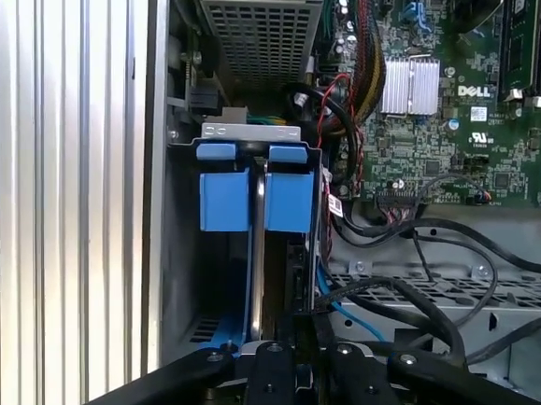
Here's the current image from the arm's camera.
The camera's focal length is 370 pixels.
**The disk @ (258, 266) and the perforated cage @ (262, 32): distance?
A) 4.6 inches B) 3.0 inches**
A

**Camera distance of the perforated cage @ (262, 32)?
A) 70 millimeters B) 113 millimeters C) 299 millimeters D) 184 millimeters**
D

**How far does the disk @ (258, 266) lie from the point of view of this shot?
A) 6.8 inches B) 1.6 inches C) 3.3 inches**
A

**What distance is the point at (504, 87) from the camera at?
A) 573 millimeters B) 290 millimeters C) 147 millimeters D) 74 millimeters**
B

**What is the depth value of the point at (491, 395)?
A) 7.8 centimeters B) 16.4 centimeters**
A

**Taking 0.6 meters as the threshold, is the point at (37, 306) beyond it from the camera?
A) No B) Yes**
A

